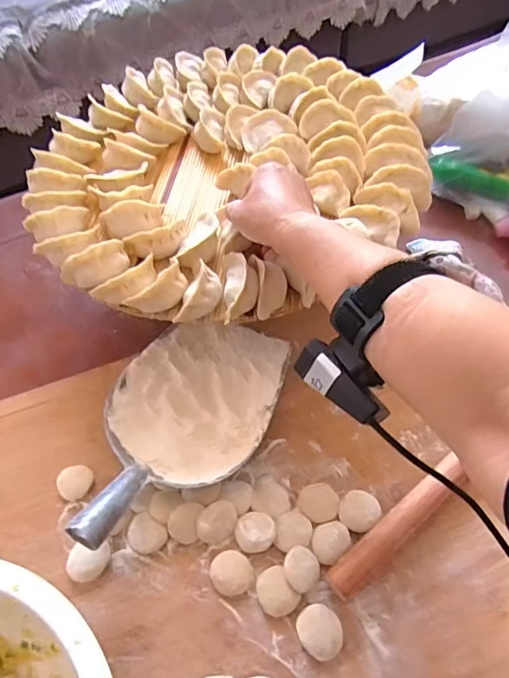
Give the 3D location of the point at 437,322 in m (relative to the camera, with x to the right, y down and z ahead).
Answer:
(0.098, -0.009, 0.259)

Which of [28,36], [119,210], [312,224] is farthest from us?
[28,36]

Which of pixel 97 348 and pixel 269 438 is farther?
pixel 97 348

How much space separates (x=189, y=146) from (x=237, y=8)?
3.073ft

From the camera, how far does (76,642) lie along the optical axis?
0.313 metres

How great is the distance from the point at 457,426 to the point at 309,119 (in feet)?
1.454

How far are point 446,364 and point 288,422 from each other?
26.0cm

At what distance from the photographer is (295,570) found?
40.3 centimetres

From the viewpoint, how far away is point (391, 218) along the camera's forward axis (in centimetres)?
46.1

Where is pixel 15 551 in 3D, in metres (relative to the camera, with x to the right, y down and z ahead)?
(-0.216, 0.193, 0.441)

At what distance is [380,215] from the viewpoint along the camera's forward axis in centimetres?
46.6

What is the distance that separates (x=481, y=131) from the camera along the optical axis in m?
0.607

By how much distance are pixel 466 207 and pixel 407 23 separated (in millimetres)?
1276

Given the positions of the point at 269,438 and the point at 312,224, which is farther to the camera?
the point at 269,438

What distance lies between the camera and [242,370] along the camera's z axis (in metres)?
0.505

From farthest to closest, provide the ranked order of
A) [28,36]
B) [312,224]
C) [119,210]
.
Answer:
[28,36]
[119,210]
[312,224]

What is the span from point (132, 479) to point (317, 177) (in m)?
0.345

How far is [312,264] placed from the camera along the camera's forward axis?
1.112 feet

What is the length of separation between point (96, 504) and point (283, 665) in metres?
0.194

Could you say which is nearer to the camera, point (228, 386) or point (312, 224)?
point (312, 224)

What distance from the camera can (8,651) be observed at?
36.8 centimetres

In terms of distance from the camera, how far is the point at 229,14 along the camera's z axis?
1.278 meters

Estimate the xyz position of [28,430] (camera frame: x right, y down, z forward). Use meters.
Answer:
(-0.233, 0.095, 0.503)
